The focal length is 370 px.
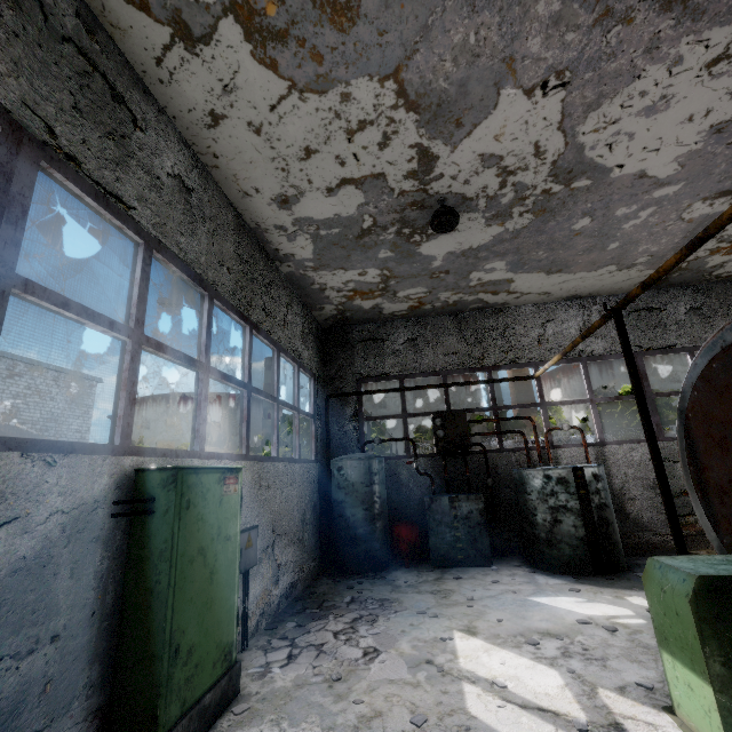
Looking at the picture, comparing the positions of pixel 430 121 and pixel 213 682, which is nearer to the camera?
pixel 213 682

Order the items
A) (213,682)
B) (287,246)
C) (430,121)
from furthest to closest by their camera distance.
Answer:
(287,246)
(430,121)
(213,682)

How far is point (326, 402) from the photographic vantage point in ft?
34.8

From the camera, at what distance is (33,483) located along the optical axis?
2.67m

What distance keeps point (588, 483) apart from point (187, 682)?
26.0ft

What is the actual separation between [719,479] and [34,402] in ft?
114

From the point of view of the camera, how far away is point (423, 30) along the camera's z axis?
157 inches

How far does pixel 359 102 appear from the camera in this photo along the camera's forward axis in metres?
4.73

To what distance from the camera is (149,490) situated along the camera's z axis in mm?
3518

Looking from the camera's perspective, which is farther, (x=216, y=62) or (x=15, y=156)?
(x=216, y=62)

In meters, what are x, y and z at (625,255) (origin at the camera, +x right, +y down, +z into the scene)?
(6.20, -2.64, 8.77)

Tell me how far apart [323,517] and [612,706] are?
7239mm

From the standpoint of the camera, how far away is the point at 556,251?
8391 millimetres

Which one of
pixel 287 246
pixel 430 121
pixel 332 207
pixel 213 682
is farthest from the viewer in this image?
pixel 287 246

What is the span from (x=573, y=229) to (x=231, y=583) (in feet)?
28.4

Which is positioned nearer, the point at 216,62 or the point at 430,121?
the point at 216,62

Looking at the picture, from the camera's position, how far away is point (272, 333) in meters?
7.57

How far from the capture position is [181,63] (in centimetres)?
417

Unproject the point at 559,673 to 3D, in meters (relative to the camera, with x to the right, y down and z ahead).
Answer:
(2.20, 3.48, 4.15)

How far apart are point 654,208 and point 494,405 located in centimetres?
574

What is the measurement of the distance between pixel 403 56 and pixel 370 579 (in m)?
9.26

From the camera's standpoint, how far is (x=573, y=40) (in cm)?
419

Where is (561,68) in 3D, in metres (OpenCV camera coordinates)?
(2.38, -3.64, 4.47)
